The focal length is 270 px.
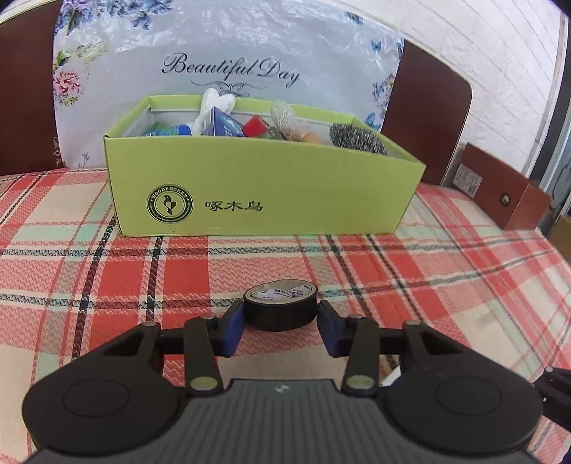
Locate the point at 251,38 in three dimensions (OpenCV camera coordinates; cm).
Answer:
(-3.6, -24.4, 24.8)

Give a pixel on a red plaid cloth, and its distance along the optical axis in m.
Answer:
(428, 271), 0.247 m

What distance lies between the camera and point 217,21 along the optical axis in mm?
223

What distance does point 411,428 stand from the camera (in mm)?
41

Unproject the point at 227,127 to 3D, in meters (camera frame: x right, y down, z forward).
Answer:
(-0.049, -0.104, 0.222)

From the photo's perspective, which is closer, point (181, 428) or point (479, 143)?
point (181, 428)

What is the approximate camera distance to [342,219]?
243mm

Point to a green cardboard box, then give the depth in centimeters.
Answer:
(264, 188), 20.0 centimeters

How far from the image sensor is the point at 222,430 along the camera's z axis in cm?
4.5

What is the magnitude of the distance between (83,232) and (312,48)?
0.333 meters

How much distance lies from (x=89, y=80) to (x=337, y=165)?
30.9 centimetres

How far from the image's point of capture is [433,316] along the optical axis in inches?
7.81

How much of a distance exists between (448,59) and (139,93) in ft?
1.672

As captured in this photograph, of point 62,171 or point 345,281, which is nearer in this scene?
point 345,281

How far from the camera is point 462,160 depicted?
0.466 meters

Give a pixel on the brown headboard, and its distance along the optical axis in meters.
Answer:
(424, 106), 0.365 meters

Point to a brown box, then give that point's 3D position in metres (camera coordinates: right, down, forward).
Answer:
(500, 192), at (0.433, -0.096, 0.387)

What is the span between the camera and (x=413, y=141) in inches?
15.96

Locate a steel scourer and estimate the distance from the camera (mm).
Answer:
(357,138), 237 mm

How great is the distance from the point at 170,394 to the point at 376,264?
0.216 meters

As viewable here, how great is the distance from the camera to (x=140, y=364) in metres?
0.063

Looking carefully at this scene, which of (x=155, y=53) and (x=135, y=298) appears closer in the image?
(x=135, y=298)
